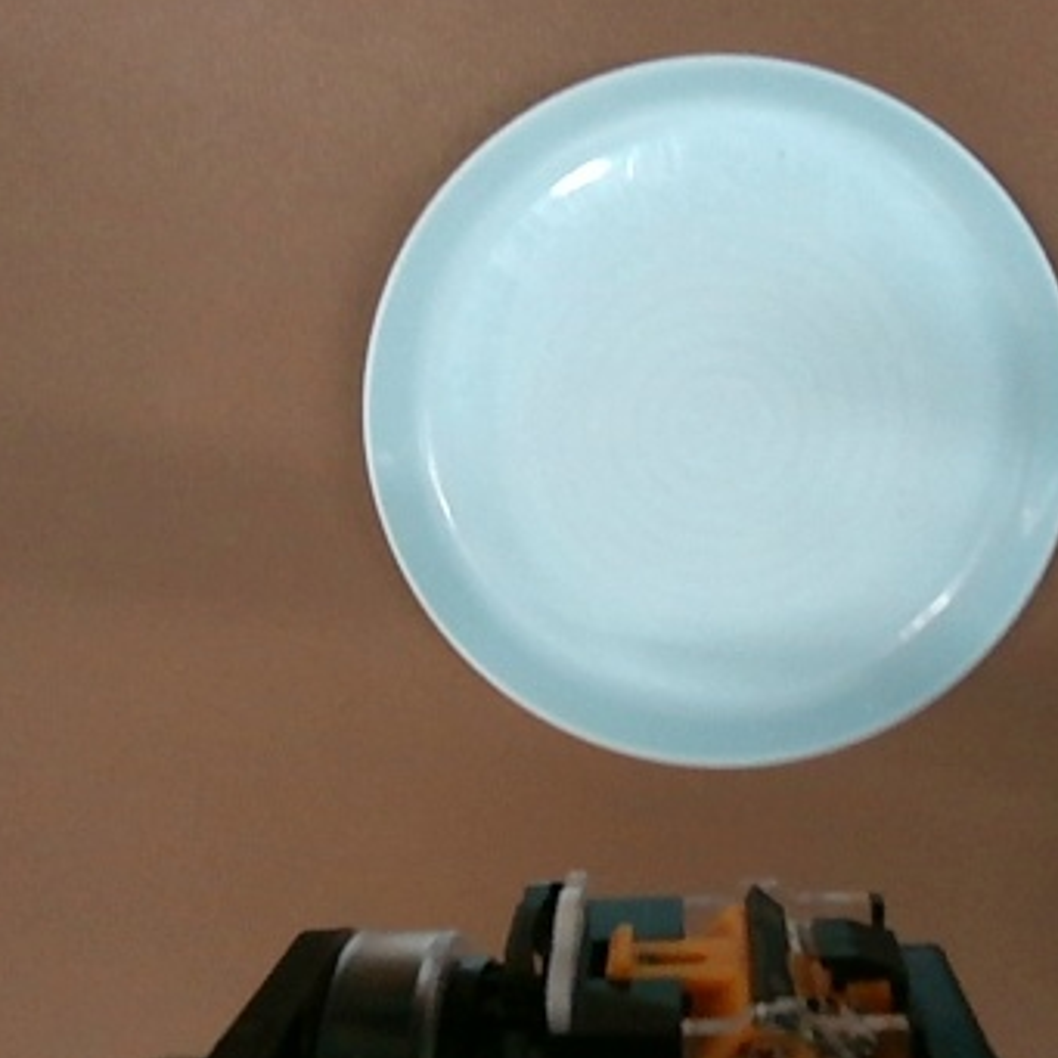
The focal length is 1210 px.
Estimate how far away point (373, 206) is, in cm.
31.7
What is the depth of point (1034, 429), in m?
0.317
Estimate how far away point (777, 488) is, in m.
0.329
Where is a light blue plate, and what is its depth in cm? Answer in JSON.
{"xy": [724, 389], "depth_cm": 32.2}
